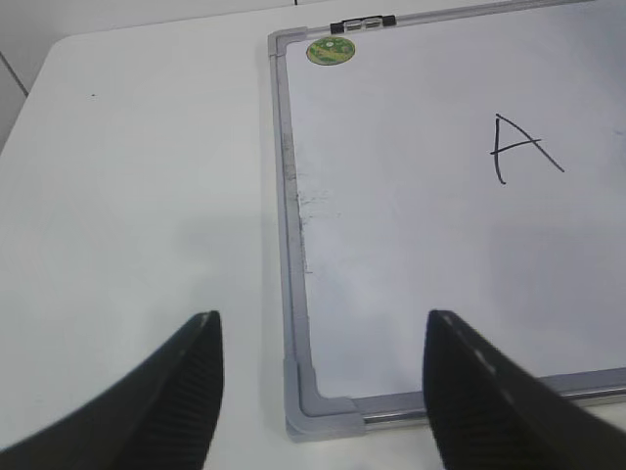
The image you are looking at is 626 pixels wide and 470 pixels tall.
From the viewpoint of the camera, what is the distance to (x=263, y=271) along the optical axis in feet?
1.222

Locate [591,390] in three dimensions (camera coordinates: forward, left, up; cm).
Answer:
(29.0, -16.6, -10.2)

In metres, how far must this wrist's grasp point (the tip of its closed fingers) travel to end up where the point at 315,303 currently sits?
0.229

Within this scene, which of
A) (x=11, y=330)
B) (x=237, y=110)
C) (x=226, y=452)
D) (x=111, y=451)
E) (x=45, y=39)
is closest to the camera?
(x=111, y=451)

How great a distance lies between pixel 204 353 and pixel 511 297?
0.282 meters

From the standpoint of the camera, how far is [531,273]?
34.4 cm

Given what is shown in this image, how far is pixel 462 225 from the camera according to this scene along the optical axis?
1.237 feet

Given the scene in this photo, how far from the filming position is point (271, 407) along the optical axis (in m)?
0.307

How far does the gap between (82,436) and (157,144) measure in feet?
1.456

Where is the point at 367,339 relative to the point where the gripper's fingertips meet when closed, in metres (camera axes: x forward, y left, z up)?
(0.205, -0.034, -0.049)

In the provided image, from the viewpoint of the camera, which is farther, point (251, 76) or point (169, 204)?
point (251, 76)

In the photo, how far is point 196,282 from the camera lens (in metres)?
0.373

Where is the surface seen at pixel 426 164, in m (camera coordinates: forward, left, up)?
(0.422, -0.100, 0.048)

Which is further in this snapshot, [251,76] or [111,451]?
[251,76]

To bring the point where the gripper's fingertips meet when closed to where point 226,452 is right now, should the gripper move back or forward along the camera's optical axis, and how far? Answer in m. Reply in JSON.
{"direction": "forward", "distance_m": 0.172}

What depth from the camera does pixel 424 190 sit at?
0.404 meters

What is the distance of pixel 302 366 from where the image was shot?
0.317 m

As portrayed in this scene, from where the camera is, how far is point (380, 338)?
0.325 m

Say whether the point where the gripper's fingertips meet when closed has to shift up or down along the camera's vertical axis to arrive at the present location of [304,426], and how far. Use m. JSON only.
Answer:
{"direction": "down", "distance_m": 0.091}

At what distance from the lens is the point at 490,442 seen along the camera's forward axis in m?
0.079

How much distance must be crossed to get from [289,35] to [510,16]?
9.99 inches

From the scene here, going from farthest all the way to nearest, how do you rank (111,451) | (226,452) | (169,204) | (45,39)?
1. (45,39)
2. (169,204)
3. (226,452)
4. (111,451)

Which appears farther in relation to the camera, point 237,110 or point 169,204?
point 237,110

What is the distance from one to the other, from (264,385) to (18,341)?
0.190 metres

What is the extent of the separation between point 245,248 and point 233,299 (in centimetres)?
4.6

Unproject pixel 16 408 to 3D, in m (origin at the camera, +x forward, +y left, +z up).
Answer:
(0.324, 0.199, -0.126)

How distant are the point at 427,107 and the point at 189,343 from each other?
0.418 meters
